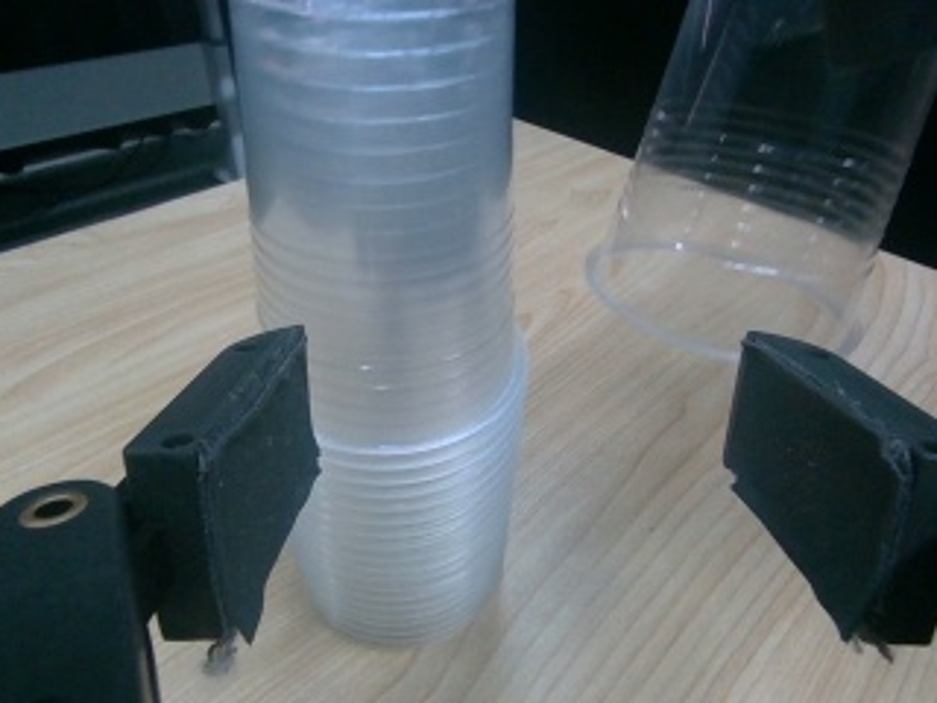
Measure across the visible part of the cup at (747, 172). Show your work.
Physical span: about 5.4 cm
Endpoints: (643, 138), (885, 219)
Span in pixels = sqrt((885 - 643)^2 + (219 - 138)^2) = 255 px
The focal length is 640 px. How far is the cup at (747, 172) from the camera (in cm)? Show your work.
Distance from the camera = focal length * physical span / span in pixels = 640 * 5.4 / 255 = 13.6 cm
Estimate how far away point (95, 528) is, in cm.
6.2
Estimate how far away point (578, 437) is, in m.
0.267
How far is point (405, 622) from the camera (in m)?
0.186
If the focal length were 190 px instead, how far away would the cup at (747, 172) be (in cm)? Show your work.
Distance from the camera = focal length * physical span / span in pixels = 190 * 5.4 / 255 = 4.0 cm
